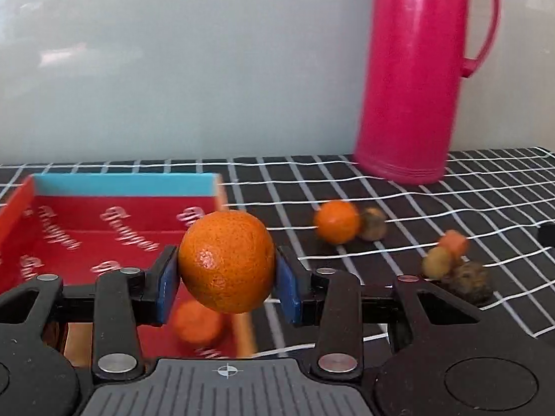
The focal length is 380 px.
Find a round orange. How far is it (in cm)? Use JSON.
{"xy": [227, 260], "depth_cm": 12.2}
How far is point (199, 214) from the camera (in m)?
0.328
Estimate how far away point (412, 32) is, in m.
0.379
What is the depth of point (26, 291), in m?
0.082
